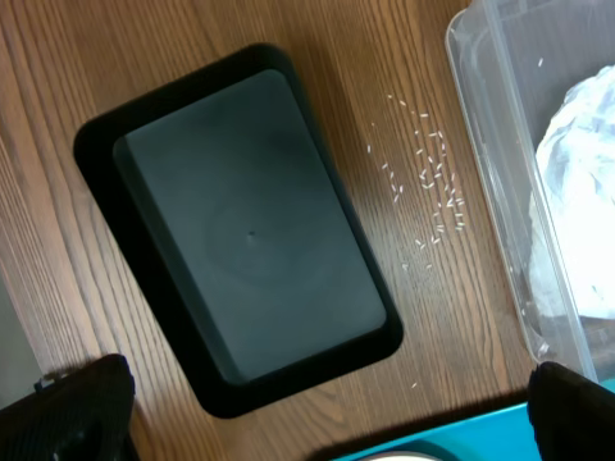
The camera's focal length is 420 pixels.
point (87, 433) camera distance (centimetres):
8.3
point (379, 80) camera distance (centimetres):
34.8
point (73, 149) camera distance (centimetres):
34.4
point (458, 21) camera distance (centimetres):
33.4
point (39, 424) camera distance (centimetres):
6.9
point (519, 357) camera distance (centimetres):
37.5
